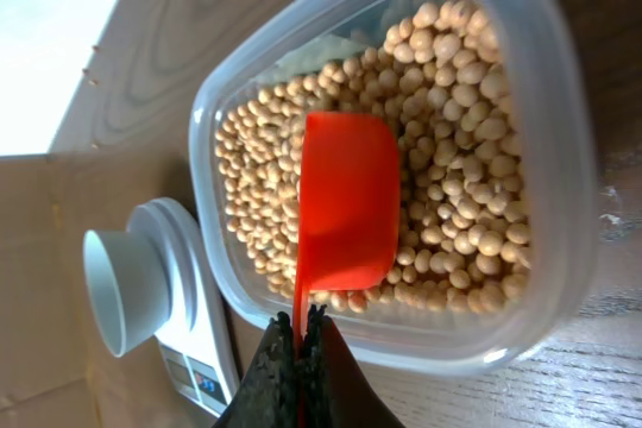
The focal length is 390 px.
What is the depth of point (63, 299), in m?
1.013
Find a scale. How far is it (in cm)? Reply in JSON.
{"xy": [187, 325], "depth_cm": 34.8}
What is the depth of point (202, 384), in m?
0.382
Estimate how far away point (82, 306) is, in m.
0.950
